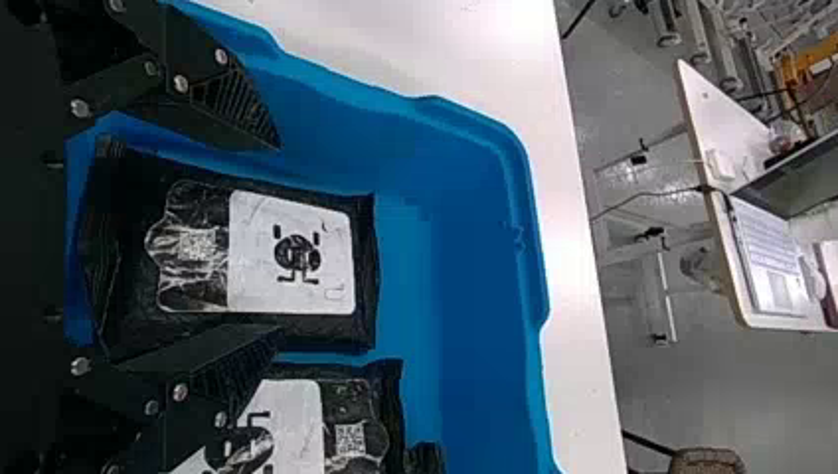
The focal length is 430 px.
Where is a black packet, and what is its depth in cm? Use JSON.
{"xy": [153, 196], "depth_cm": 18.0}
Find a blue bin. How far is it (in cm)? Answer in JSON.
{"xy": [408, 149], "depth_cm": 25.1}
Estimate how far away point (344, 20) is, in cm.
31.4
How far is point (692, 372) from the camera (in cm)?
210.6
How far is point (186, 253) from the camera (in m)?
0.183
